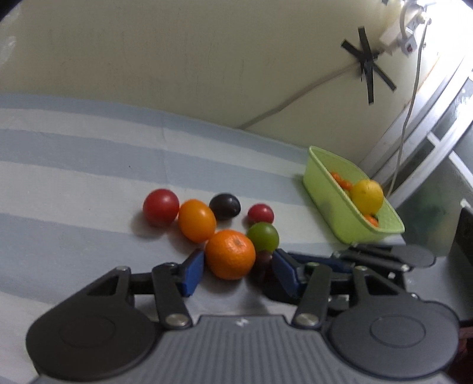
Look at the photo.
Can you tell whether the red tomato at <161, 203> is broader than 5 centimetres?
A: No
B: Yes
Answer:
A: No
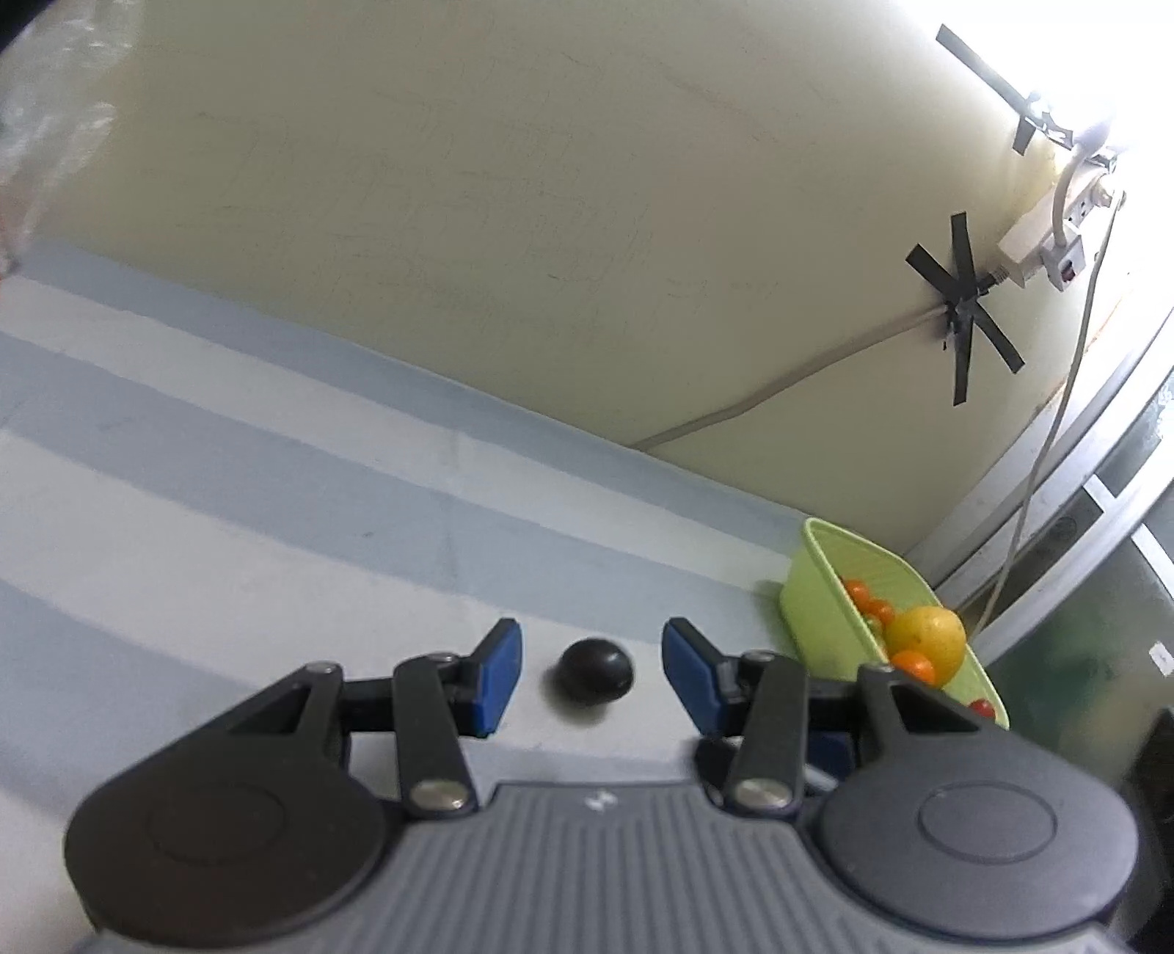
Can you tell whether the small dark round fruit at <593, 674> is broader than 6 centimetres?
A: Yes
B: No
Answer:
B: No
